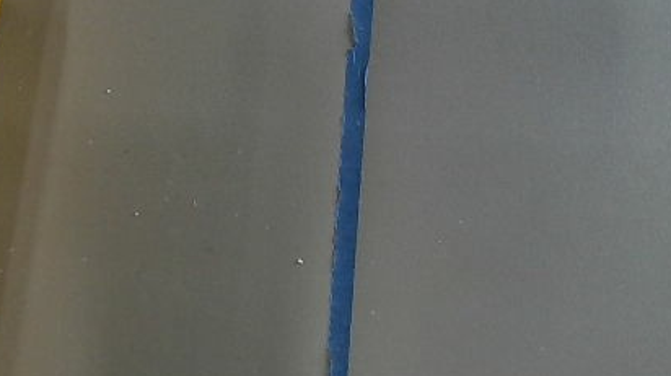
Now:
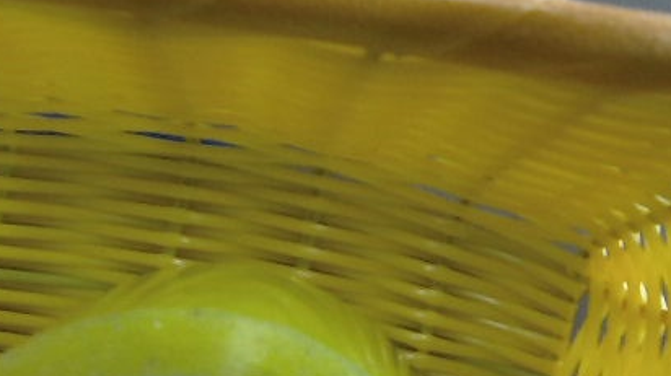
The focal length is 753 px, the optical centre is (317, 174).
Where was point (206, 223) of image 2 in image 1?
out of view
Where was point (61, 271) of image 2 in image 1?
out of view
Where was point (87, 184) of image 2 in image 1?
out of view
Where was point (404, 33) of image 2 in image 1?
out of view
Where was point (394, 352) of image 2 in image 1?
out of view
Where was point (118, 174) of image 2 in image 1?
out of view
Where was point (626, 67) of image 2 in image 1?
out of view
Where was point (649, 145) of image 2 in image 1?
out of view
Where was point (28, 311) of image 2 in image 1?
out of view
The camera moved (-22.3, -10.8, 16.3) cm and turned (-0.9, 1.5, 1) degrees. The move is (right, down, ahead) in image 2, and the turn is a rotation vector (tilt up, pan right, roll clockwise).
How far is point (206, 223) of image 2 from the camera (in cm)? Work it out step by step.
Same point in image 1: out of view, so can't triangulate
Depth by eye ≈ 17.4 cm
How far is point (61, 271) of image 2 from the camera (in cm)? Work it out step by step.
Same point in image 1: out of view, so can't triangulate
Depth by eye ≈ 17.7 cm
